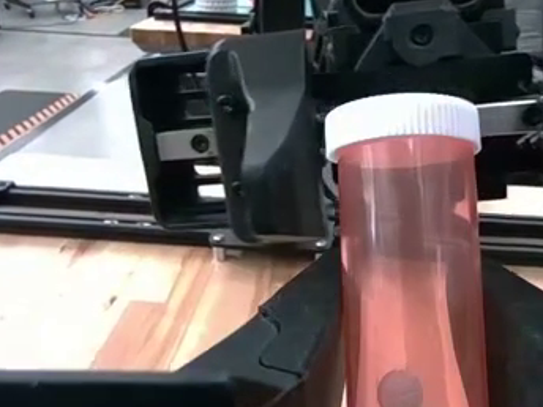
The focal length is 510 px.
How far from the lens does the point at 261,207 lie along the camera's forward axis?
0.113 m

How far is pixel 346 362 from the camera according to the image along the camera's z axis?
8.6 cm

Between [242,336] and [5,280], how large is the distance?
539 millimetres

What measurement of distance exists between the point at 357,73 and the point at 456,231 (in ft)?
0.258

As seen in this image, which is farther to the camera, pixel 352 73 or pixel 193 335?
pixel 193 335

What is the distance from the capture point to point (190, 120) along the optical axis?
165mm

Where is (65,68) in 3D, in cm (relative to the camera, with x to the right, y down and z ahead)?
(-144.9, -97.5, 393.5)

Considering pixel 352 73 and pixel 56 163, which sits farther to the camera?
pixel 56 163

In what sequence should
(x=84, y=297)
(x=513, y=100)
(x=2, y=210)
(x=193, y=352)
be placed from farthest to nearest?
(x=2, y=210), (x=84, y=297), (x=193, y=352), (x=513, y=100)

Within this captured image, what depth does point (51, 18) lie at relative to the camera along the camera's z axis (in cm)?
536.0

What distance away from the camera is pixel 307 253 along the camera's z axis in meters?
0.553

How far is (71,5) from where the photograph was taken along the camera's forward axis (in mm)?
5272

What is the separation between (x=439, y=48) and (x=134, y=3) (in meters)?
5.933

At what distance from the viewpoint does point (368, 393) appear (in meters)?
0.081

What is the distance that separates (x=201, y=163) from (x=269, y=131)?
52mm

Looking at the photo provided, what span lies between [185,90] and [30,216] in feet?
1.663

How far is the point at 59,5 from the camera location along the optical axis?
17.164ft

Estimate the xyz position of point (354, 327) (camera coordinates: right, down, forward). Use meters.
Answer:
(0.014, 0.021, 0.085)

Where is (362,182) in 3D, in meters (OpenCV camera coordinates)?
(0.016, -0.004, 0.087)

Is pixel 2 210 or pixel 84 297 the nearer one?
pixel 84 297

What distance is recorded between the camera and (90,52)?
14.171ft

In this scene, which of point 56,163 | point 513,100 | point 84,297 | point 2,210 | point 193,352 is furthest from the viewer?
point 56,163
